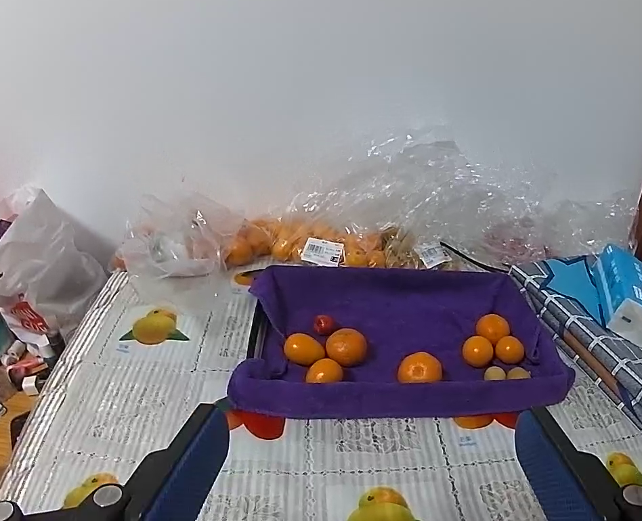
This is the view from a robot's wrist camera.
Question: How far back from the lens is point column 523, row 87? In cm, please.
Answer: About 58.1 cm

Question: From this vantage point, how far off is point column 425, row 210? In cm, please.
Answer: About 62.8 cm

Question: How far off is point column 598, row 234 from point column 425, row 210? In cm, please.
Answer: About 34.6 cm

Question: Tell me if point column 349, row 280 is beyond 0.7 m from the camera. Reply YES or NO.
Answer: NO

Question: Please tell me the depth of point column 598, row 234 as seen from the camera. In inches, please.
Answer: About 25.3 in

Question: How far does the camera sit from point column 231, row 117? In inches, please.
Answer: About 24.1 in

